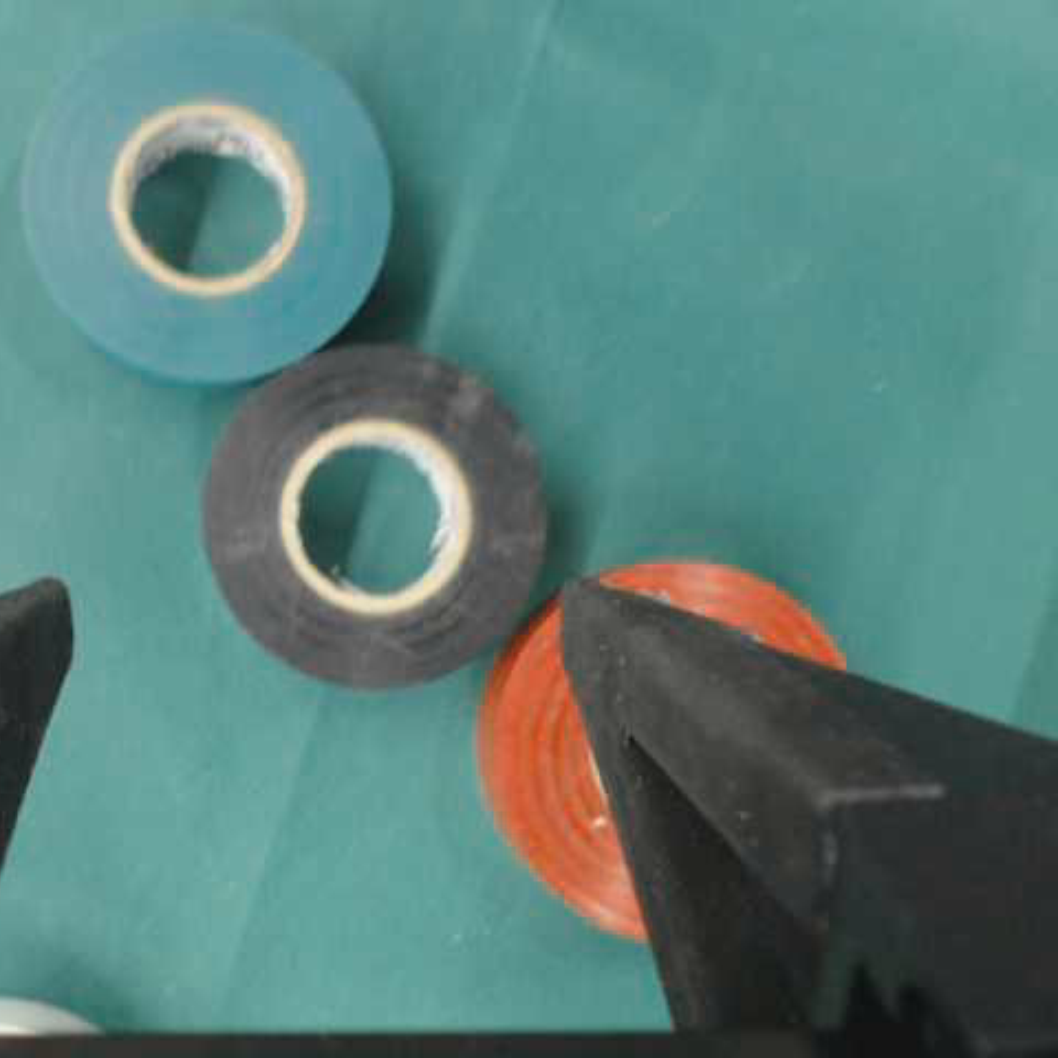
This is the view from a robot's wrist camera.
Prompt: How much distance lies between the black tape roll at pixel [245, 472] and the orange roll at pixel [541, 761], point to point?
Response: 7.7 cm

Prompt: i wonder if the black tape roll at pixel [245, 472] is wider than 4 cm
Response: yes

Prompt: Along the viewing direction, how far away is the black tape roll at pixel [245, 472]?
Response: 26.5 cm

